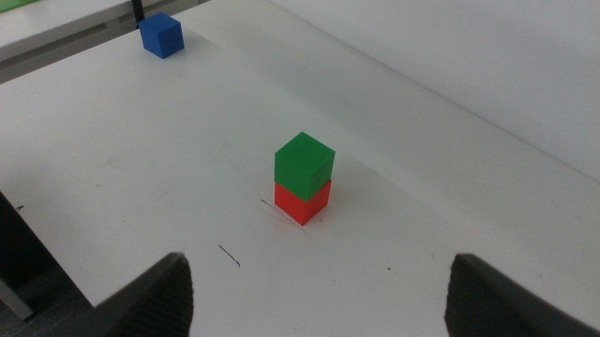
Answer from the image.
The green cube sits 35.5 centimetres from the gripper's fingertips.
